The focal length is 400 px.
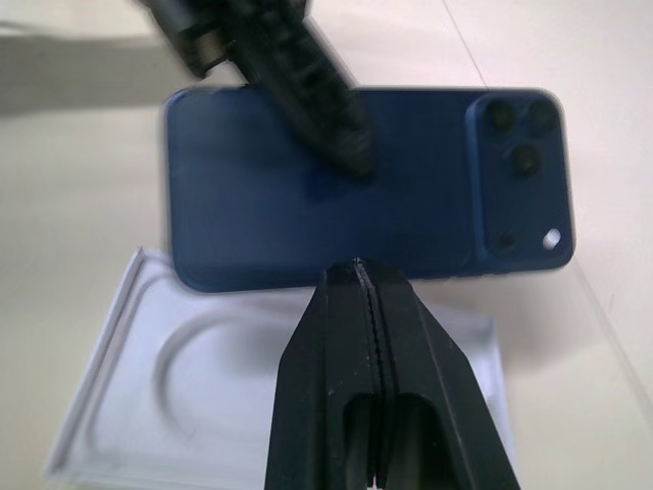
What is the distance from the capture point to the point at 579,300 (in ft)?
0.785

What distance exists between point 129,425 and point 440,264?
141 mm

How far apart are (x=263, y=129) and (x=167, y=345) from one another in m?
0.112

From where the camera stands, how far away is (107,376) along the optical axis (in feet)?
0.571

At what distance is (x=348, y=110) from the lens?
127mm

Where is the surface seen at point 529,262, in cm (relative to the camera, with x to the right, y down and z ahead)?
(6.9, 0.6, 13.4)

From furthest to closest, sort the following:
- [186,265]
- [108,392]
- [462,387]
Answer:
[108,392]
[186,265]
[462,387]

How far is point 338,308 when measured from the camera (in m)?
0.072

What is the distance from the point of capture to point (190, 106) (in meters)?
0.126

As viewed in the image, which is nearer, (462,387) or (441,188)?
(462,387)

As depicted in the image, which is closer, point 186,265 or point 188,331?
point 186,265

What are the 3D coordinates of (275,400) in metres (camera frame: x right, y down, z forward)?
(-0.007, 0.024, 0.061)

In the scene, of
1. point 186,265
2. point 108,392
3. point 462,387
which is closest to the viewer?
point 462,387

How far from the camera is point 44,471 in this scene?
0.151m

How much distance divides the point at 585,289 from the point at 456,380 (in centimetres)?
22.9

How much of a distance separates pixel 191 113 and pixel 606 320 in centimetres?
25.6

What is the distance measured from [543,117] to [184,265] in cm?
12.8

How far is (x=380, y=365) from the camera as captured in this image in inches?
2.44

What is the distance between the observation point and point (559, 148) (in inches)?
5.48

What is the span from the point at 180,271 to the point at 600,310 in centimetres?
24.6

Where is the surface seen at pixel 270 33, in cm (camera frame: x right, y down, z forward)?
(-1.6, -6.7, 12.8)

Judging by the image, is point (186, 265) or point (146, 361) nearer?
point (186, 265)

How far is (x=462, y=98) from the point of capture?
136 millimetres
